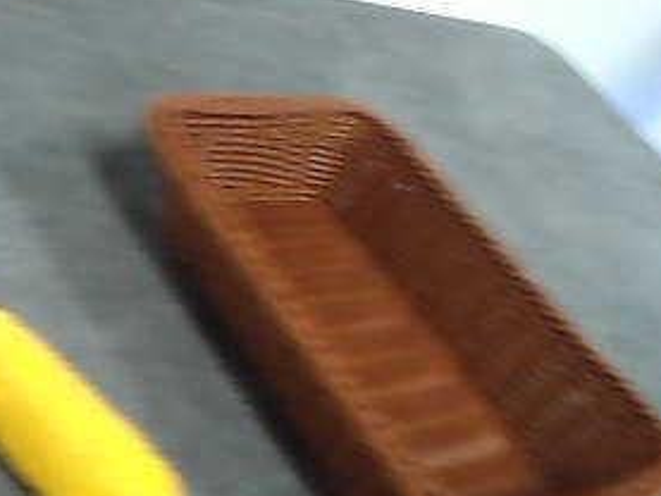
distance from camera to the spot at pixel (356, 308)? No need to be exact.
The spot at pixel (356, 308) lies at roughly 63 centimetres from the camera.

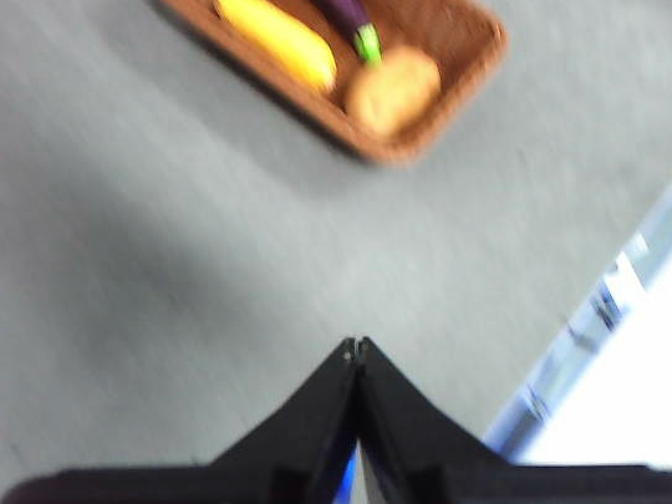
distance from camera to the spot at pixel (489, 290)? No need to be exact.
The spot at pixel (489, 290) lies at roughly 48 centimetres from the camera.

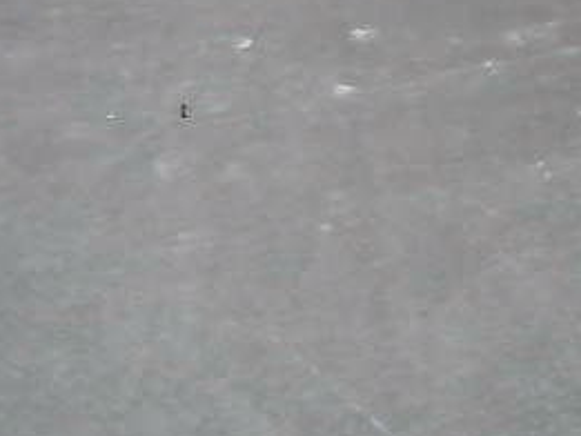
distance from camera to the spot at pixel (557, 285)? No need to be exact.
The spot at pixel (557, 285) lies at roughly 34 centimetres from the camera.

